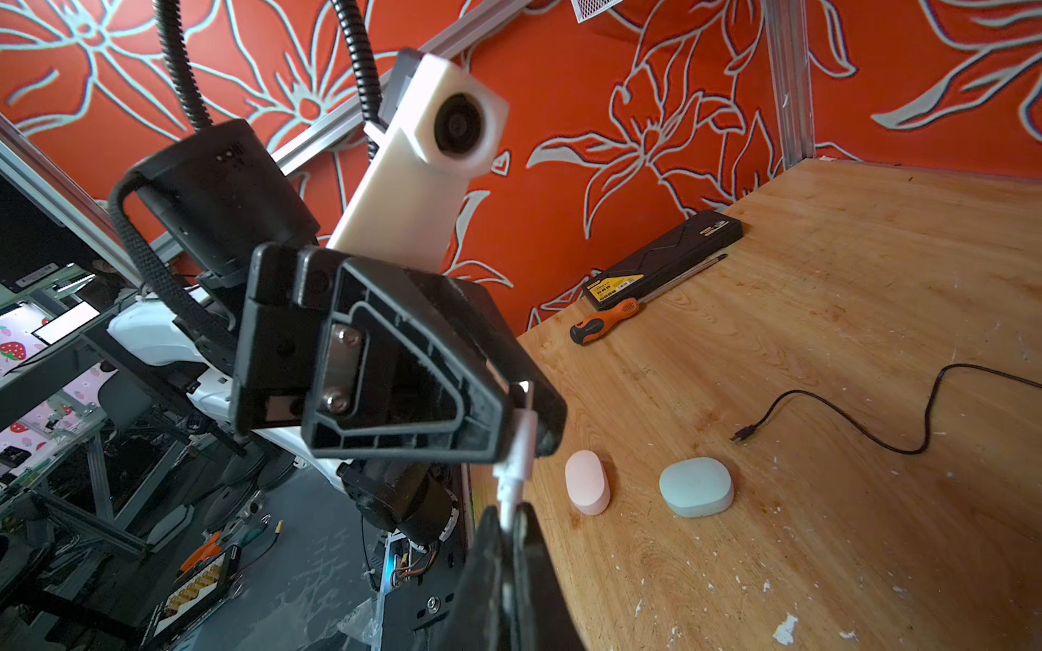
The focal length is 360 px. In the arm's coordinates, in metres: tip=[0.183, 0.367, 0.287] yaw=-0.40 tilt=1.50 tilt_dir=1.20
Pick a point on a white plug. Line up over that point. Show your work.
White plug: at (516, 468)
Spot straight below the gripper: (512, 525)
Gap right in the picture ≈ 0.007 m
Gap up in the picture ≈ 0.006 m
Picture right, in the arm's axes = (cos(yaw), sin(yaw)) = (cos(-0.40), sin(-0.40)) = (0.921, -0.389)
Picture up, in the arm's axes = (-sin(yaw), cos(yaw)) = (0.389, 0.921)
Move = gap right · picture right + gap up · picture up = 0.007 · (0.921, -0.389) + 0.006 · (0.389, 0.921) = (0.009, 0.003) m
Goal = tip + move = (0.183, 0.367) + (0.009, 0.003) = (0.192, 0.370) m
Distance to move = √(0.009² + 0.003²) = 0.009 m
Lined up before the move (within 0.02 m)? 0.009 < 0.02, so yes
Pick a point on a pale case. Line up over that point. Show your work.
Pale case: at (696, 487)
Spot straight below the gripper: (512, 525)
Gap right in the picture ≈ 0.059 m
Gap up in the picture ≈ 0.150 m
Picture right, in the arm's axes = (cos(yaw), sin(yaw)) = (cos(-0.40), sin(-0.40)) = (0.921, -0.389)
Picture up, in the arm's axes = (-sin(yaw), cos(yaw)) = (0.389, 0.921)
Move = gap right · picture right + gap up · picture up = 0.059 · (0.921, -0.389) + 0.150 · (0.389, 0.921) = (0.113, 0.115) m
Goal = tip + move = (0.183, 0.367) + (0.113, 0.115) = (0.296, 0.482) m
Distance to move = √(0.113² + 0.115²) = 0.161 m
Lined up before the move (within 0.02 m)? 0.161 ≥ 0.02, so no
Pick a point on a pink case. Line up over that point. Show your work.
Pink case: at (588, 482)
Spot straight below the gripper: (512, 525)
Gap right in the picture ≈ -0.035 m, after correcting for the viewing angle (in raw pixels, the point is right of the landing spot)
Gap up in the picture ≈ 0.185 m
Picture right, in the arm's axes = (cos(yaw), sin(yaw)) = (cos(-0.40), sin(-0.40)) = (0.921, -0.389)
Picture up, in the arm's axes = (-sin(yaw), cos(yaw)) = (0.389, 0.921)
Move = gap right · picture right + gap up · picture up = -0.035 · (0.921, -0.389) + 0.185 · (0.389, 0.921) = (0.040, 0.184) m
Goal = tip + move = (0.183, 0.367) + (0.040, 0.184) = (0.223, 0.551) m
Distance to move = √(0.040² + 0.184²) = 0.188 m
Lined up before the move (within 0.02 m)? 0.188 ≥ 0.02, so no
